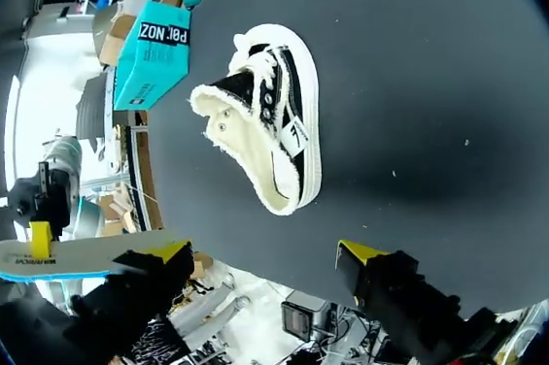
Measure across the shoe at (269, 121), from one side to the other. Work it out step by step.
Actual size: about 14.6 cm
Edges: (229, 155), (318, 80)
Size in pixels = sqrt((318 - 229)^2 + (155 - 80)^2) = 116 px
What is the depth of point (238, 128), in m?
0.254
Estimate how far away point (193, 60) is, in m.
0.440
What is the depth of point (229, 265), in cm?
43.1
